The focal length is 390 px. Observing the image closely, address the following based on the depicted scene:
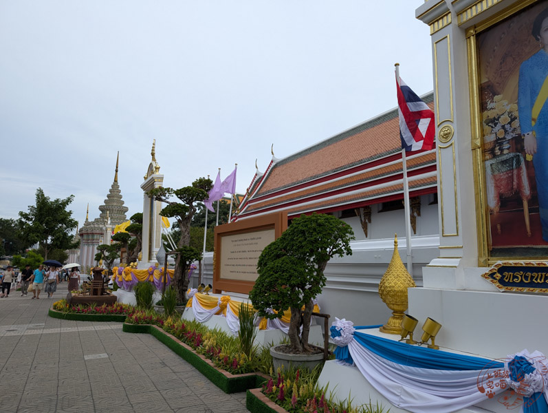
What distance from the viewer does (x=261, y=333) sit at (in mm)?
5918

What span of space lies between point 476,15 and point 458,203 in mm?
1908

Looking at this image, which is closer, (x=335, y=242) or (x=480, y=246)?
(x=480, y=246)

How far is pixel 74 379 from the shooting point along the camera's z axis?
5535 mm

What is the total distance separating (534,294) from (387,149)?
1058 cm

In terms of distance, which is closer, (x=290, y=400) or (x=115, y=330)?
(x=290, y=400)

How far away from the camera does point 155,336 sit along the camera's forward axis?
8844mm

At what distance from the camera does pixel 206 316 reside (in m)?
8.05

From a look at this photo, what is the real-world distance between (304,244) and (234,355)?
2.08 metres

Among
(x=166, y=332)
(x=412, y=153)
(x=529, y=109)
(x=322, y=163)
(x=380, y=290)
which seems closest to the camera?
(x=529, y=109)

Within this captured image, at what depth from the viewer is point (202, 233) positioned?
32594 mm

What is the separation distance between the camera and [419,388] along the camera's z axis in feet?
10.0

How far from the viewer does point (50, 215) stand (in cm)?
2673

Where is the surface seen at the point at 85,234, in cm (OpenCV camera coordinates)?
(-2159, 319, 4525)

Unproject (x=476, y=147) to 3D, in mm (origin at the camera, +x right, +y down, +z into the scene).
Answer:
(2027, -590, 3961)

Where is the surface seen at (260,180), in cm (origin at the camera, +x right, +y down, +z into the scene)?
(-73, -136, 2083)

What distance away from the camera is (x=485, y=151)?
12.8ft

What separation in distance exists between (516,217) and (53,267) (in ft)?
77.9

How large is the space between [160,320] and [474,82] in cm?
830

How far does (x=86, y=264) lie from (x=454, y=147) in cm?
4747

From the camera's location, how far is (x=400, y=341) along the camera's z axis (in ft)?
12.1

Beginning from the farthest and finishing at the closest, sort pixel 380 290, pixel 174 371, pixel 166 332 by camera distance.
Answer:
pixel 166 332 > pixel 174 371 > pixel 380 290

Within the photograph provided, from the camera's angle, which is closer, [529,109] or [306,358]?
[529,109]
